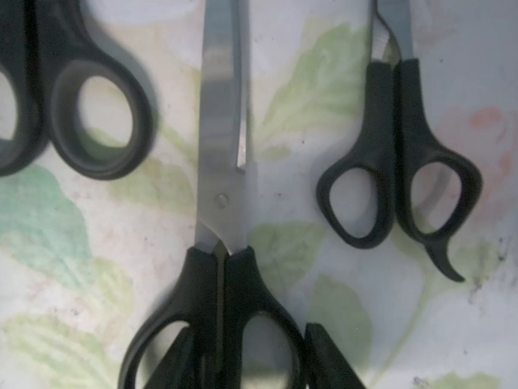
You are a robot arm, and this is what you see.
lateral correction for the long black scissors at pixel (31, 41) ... Left
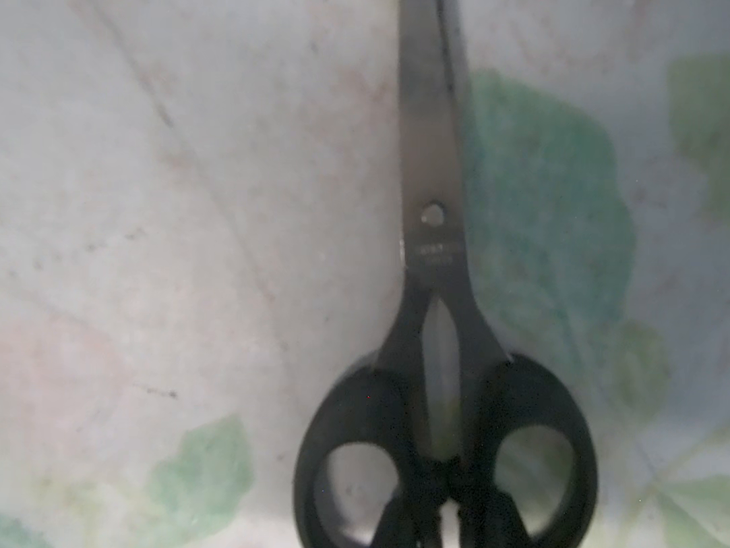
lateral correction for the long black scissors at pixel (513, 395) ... Right
